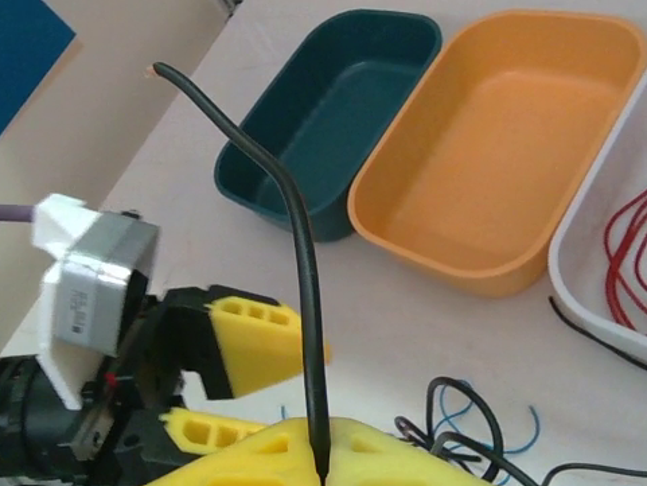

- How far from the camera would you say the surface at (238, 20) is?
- 30.7 in.
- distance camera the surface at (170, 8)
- 31.4 in.
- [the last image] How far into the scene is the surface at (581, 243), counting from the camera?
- 14.8 in.
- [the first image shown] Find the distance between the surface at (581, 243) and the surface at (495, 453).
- 6.2 in.
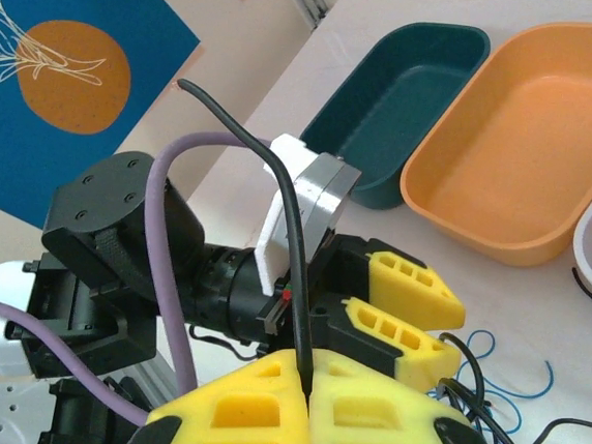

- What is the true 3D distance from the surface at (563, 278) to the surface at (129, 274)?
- 13.7 in.
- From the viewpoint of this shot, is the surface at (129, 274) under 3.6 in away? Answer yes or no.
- No.
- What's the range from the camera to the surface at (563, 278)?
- 13.6 in.
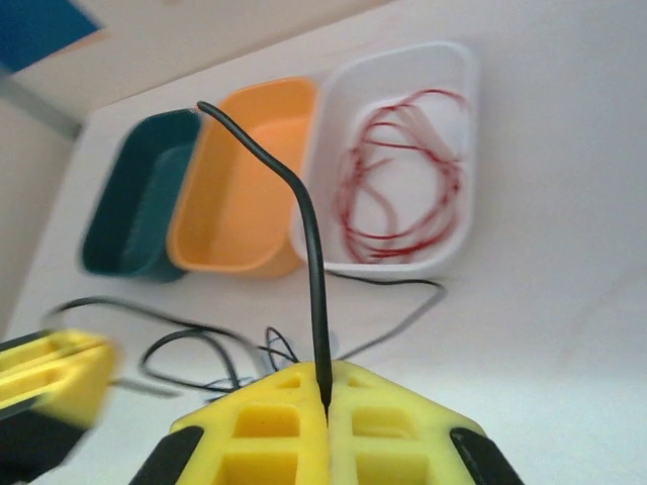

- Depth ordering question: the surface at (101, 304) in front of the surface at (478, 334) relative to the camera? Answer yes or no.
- No.
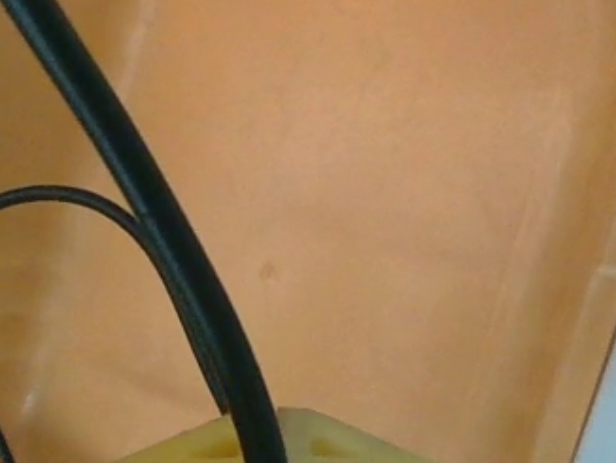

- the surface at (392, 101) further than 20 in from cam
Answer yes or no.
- No.
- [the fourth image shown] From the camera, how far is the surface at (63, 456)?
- 9.0 in.
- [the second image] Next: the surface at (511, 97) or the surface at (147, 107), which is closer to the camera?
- The surface at (511, 97).
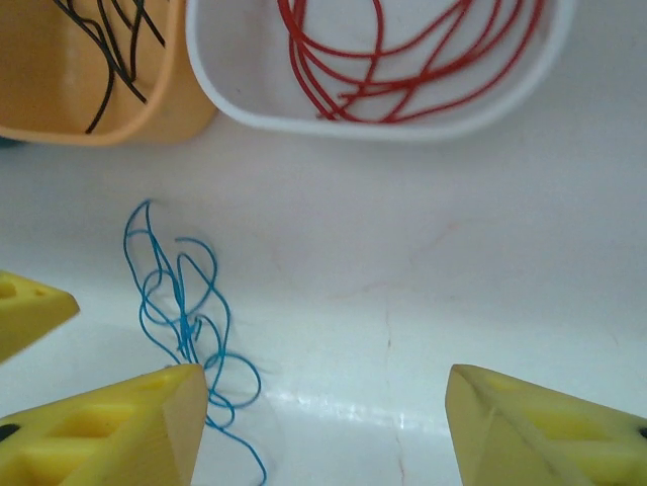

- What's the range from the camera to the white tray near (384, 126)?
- 6.4 in.
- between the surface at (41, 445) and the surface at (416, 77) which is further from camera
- The surface at (416, 77).
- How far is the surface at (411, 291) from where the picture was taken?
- 8.9 in.
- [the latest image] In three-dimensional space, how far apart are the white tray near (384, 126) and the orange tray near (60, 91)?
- 10.1 in.
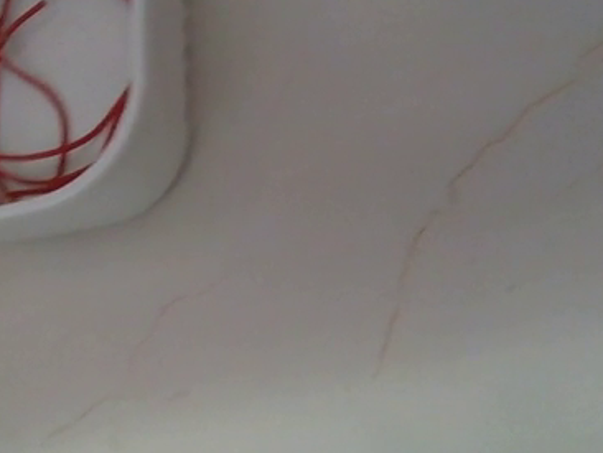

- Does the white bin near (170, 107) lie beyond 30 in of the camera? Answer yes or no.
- No.
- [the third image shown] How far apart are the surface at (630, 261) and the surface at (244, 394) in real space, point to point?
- 13.7 in.
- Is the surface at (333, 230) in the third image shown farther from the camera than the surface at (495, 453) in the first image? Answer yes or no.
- Yes.
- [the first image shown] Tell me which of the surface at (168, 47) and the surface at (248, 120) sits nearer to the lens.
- The surface at (248, 120).
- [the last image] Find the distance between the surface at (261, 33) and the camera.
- 12.6 in.
